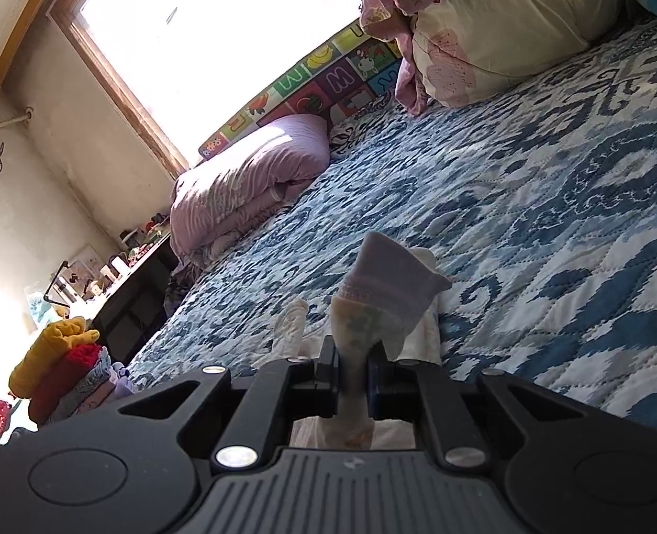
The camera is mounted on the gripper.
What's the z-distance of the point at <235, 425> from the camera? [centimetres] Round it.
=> 7 cm
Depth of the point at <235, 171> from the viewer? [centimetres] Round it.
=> 125 cm
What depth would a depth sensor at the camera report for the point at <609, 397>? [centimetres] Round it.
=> 15 cm
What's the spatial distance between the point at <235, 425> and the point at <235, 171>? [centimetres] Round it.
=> 127 cm
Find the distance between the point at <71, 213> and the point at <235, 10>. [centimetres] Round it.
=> 155 cm
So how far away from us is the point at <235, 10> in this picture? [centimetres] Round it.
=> 153 cm
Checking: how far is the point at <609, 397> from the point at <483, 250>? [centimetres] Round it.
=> 20 cm
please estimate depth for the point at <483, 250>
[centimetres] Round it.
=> 34 cm
